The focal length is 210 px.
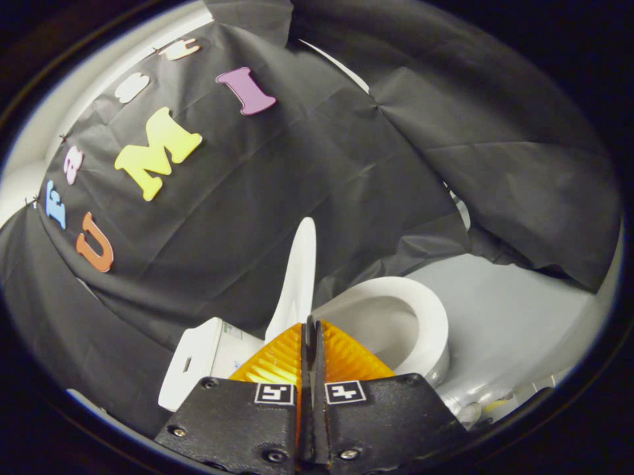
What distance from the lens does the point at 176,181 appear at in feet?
2.459

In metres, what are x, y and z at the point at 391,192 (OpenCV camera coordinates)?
(0.355, -0.244, 0.954)

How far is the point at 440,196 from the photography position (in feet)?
2.871

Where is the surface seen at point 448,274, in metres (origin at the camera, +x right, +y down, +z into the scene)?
(0.618, 0.198, 0.848)

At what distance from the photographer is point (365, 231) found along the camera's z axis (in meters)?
1.085

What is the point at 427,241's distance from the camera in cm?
100.3

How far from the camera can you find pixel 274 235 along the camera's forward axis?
0.982 m

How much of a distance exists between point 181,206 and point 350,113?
2.894 ft

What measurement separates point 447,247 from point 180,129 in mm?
1420

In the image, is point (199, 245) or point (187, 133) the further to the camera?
point (199, 245)

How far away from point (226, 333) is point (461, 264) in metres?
1.014

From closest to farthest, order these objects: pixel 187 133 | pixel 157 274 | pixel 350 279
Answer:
pixel 187 133 < pixel 157 274 < pixel 350 279

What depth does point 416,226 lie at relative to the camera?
101.0cm

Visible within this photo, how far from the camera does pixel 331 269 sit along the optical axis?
45.15 inches

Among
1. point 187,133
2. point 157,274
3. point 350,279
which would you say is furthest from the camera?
point 350,279

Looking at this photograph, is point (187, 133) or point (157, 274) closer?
point (187, 133)

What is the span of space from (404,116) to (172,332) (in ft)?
5.962

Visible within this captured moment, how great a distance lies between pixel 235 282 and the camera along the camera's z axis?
1.011 m

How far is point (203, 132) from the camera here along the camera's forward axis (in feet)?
2.316

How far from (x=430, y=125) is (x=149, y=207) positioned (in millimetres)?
1220

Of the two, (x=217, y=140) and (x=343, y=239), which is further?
(x=343, y=239)

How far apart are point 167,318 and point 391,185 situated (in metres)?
1.539

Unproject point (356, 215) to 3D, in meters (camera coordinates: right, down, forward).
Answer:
(0.196, -0.127, 1.046)
